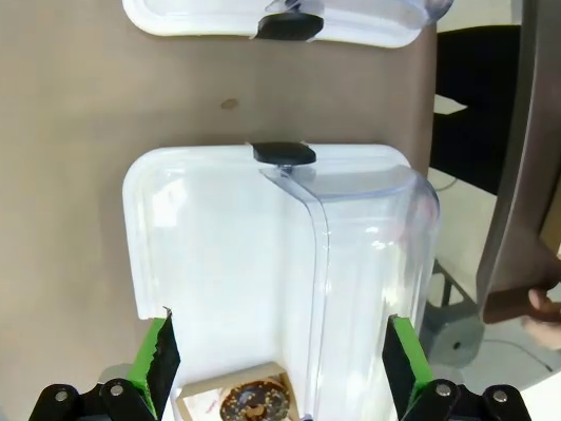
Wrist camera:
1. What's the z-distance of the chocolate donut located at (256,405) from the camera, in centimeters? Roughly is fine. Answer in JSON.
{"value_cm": 45}
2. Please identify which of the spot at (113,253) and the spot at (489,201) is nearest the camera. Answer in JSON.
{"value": "spot at (113,253)"}
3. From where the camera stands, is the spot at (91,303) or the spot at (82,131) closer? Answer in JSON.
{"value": "spot at (82,131)"}
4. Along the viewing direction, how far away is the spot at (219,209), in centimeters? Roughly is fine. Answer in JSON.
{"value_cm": 39}
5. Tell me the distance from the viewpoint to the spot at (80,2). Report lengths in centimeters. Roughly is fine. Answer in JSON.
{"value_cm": 30}
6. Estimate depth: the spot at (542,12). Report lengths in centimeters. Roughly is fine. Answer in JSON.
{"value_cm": 24}
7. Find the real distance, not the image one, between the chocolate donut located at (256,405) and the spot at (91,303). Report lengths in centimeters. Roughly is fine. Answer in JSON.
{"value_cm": 24}
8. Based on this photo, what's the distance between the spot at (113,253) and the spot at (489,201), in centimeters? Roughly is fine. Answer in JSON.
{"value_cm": 171}
